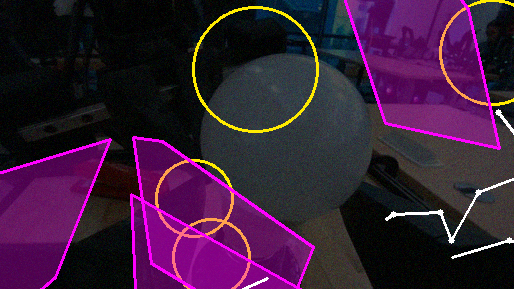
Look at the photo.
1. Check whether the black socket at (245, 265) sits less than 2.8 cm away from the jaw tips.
Nope
